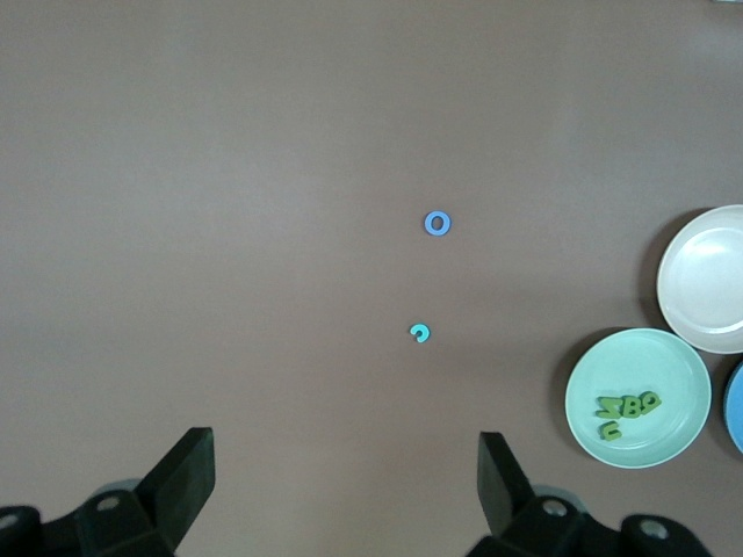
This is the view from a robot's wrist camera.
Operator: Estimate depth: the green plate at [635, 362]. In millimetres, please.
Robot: 625 millimetres
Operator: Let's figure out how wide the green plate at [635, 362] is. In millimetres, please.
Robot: 196 millimetres
